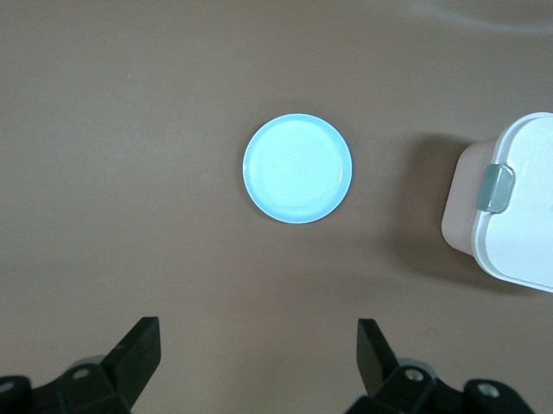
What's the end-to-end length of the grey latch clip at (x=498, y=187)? 2.7 in.
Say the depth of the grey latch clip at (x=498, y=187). 17.7 in.
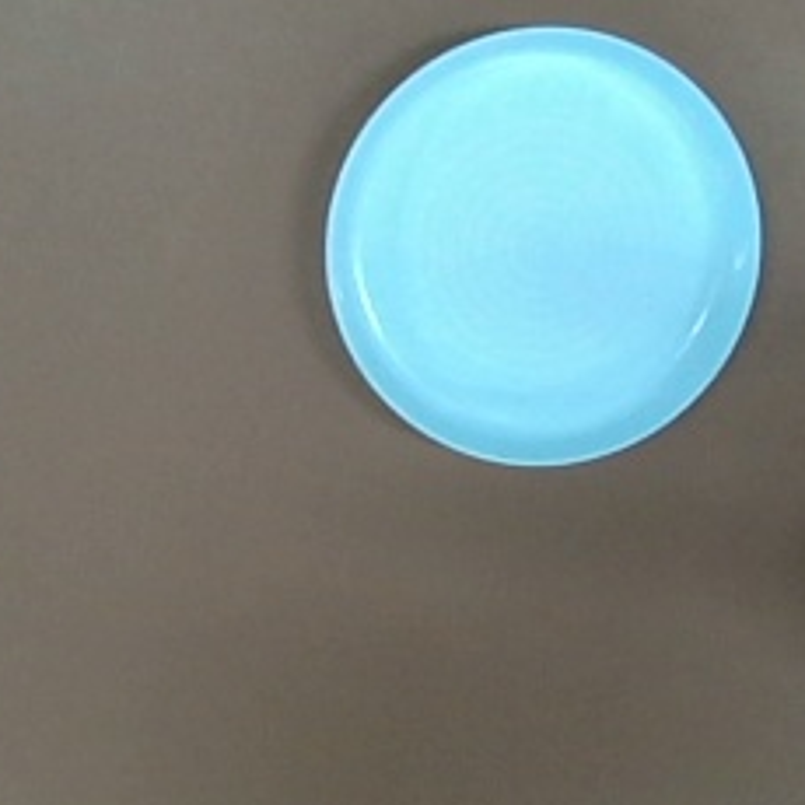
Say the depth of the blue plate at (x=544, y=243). 23.2 in.
